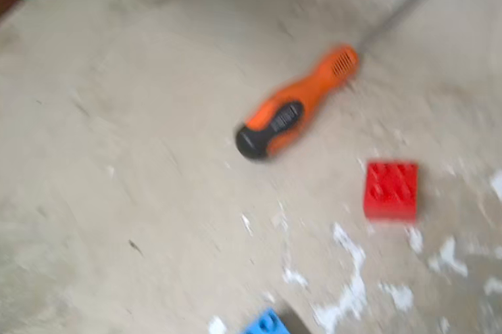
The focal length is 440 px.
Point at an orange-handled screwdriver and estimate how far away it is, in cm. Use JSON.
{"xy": [279, 119], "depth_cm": 30.8}
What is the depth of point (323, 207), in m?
0.304
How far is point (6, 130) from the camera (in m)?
0.428
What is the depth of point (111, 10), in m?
0.465
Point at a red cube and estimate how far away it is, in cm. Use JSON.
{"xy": [389, 174], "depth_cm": 27.9}
